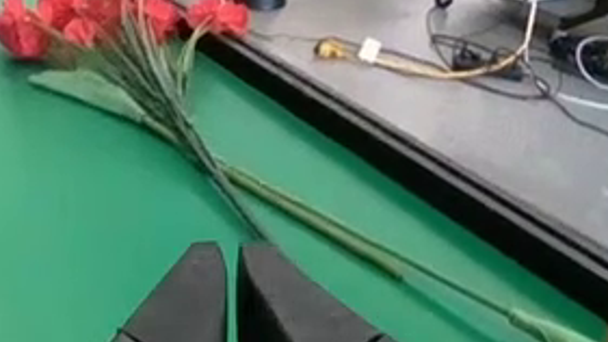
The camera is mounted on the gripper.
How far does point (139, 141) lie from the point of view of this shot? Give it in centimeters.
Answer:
40.8
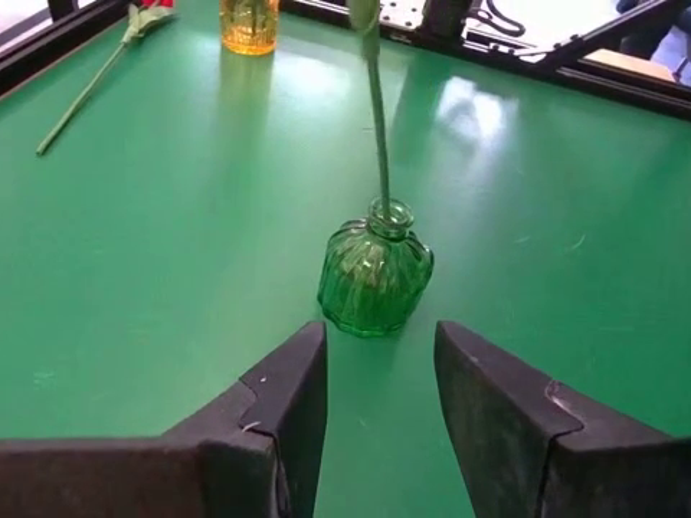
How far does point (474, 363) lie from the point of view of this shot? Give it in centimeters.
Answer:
8.2
